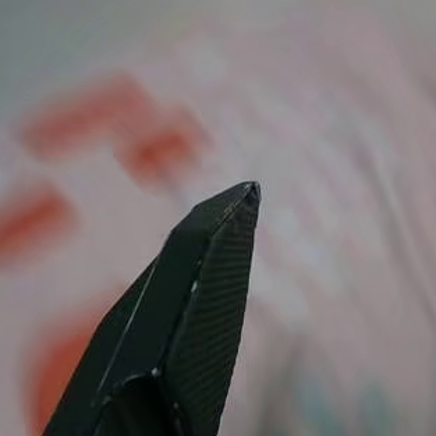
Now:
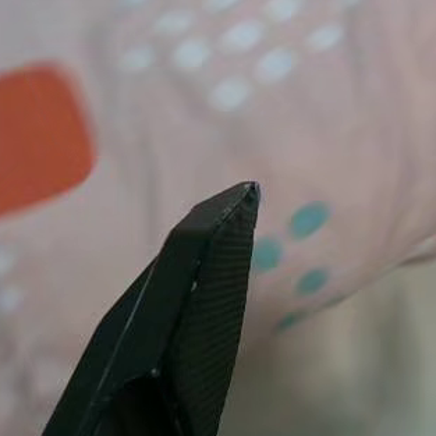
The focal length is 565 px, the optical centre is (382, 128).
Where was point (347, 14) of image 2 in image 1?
[382, 202]
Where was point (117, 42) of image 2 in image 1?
hidden
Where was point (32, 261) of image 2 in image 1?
out of view
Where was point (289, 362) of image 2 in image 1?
out of view
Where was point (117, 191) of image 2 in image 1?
hidden
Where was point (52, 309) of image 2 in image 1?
out of view
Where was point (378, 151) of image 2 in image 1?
[430, 324]
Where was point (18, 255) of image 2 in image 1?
out of view
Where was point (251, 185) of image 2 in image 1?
on the gripper
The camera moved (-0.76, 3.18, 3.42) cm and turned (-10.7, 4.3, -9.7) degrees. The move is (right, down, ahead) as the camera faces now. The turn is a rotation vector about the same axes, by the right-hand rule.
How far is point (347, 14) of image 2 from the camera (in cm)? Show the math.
Match in image 1: (382, 202)
Lens distortion: small
Without the rotation = (382, 202) rotated by (10.7, -4.3, 9.7) degrees = (336, 92)
Parallax in y = 92 - 14 = 78 px
Pixels from centre = 92 - 128 = -36 px
Depth = (focal length * move down - pixels from centre * move ahead) / parallax = (565 * 3.18 - (-36) * 3.42) / 78 = (1796.7 - (-123.12)) / 78 = 1919.82 / 78 = 24.6 cm
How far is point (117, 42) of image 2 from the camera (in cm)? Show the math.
Match in image 1: hidden, so can't triangulate
Depth by eye ~ 23.0 cm
